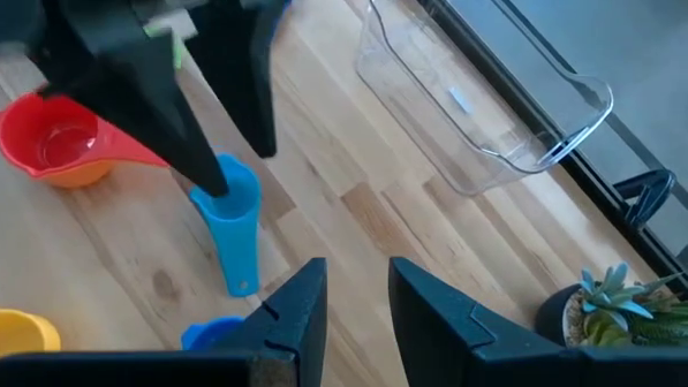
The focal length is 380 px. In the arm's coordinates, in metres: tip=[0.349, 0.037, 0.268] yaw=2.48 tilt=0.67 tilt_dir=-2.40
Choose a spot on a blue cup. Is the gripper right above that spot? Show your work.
Blue cup: pixel (231, 212)
Going straight down, the gripper lands at: (299, 310)
Offset right in the picture ≈ -0.072 m
Offset up in the picture ≈ 0.092 m
Picture right, in the arm's axes = (cos(yaw), sin(yaw)) = (cos(2.48), sin(2.48)) = (-0.789, 0.614)
Picture up, in the arm's axes = (-sin(yaw), cos(yaw)) = (-0.614, -0.789)
Move = offset right × picture right + offset up × picture up = -0.072 × (-0.789, 0.614) + 0.092 × (-0.614, -0.789) = (0.000, -0.117) m
New position = tip + move = (0.349, 0.037) + (0.000, -0.117) = (0.349, -0.080) m
Distance to move = √(0.000² + (-0.117)²) = 0.117 m
Lined up (within 0.02 m)? 0.117 ≥ 0.02, so no
